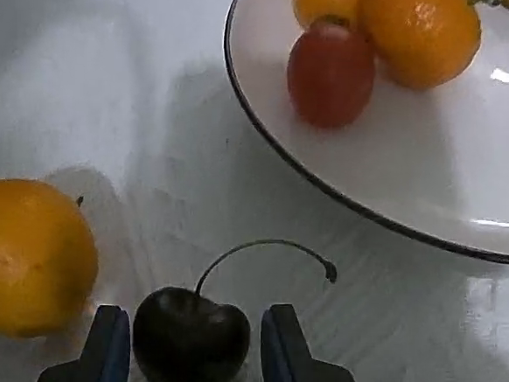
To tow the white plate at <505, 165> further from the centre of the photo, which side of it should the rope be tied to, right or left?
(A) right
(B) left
(A) right
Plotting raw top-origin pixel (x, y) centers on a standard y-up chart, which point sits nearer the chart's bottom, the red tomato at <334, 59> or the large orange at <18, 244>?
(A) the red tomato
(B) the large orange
(A) the red tomato
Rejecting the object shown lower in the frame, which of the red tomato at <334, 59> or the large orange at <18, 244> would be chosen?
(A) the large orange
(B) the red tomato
(B) the red tomato
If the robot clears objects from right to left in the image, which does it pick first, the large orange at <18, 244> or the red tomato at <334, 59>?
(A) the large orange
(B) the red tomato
(B) the red tomato
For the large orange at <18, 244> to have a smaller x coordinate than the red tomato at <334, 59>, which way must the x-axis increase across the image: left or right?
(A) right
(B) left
(A) right
